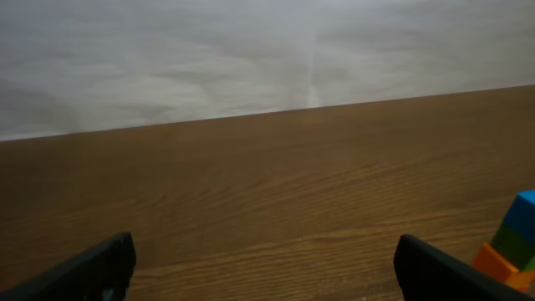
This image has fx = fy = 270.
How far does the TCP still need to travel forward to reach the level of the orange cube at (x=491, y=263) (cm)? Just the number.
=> 10.3
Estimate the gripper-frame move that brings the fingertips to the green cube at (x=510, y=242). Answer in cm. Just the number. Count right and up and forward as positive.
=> 19.1, -8.6, 10.0
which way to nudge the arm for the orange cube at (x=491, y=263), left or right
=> right
